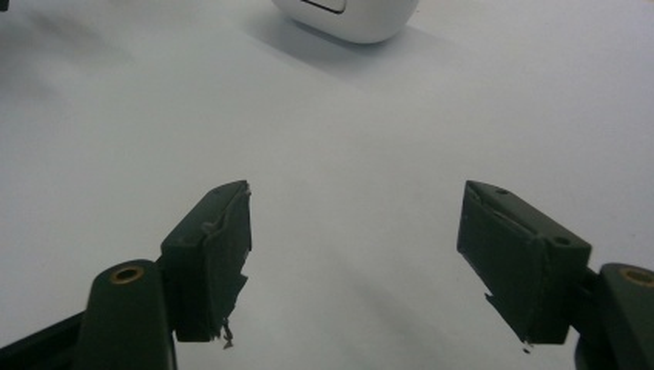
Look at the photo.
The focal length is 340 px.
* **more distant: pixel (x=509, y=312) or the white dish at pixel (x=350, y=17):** white dish at pixel (x=350, y=17)
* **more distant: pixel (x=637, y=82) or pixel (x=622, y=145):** pixel (x=637, y=82)
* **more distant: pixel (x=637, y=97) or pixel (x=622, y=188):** pixel (x=637, y=97)
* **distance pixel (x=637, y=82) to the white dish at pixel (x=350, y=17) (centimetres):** 19.8
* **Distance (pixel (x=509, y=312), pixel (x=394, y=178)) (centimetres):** 11.6
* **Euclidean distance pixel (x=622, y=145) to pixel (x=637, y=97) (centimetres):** 5.0
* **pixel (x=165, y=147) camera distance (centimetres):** 21.6
